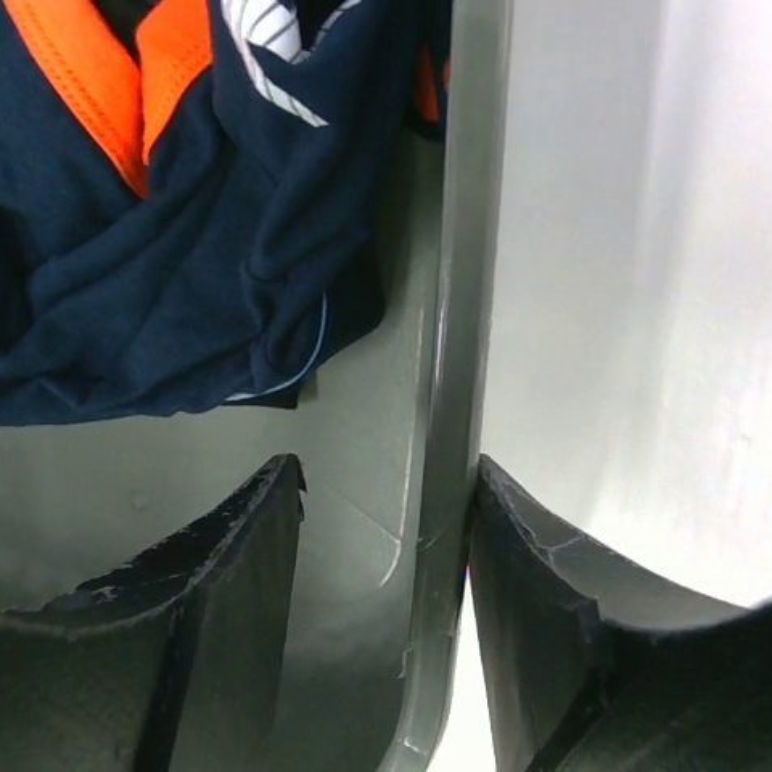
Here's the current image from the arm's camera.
* **the fabric at pixel <90, 192> sideways distance from gripper (centimetres; positive means right):** -7
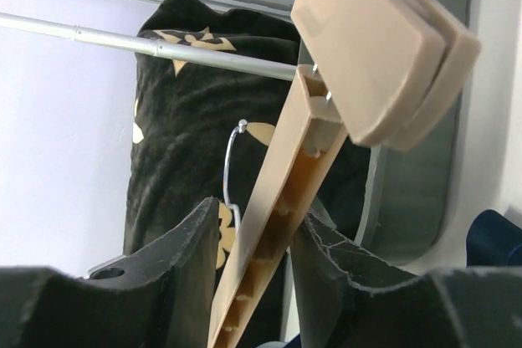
* **the fabric at pixel <502, 245> sideways distance from gripper (centimetres; positive means right):** +12
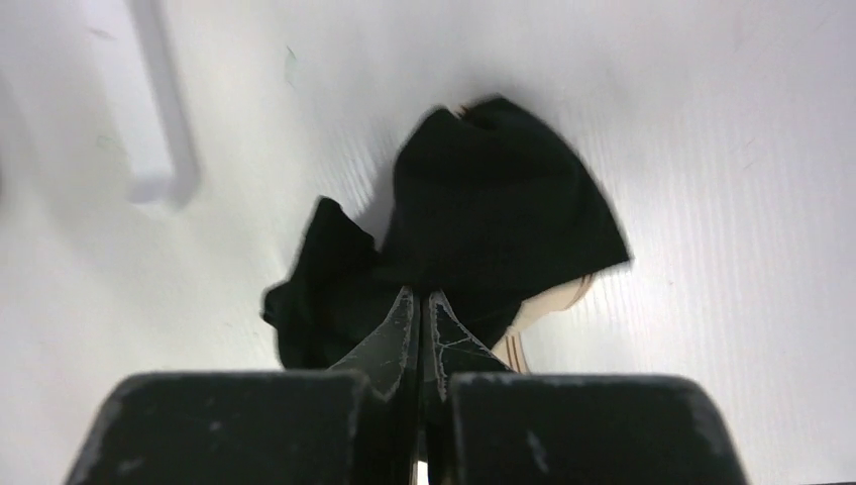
* **the black fabric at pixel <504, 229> sideways distance from gripper (centimetres; positive means right):** +3
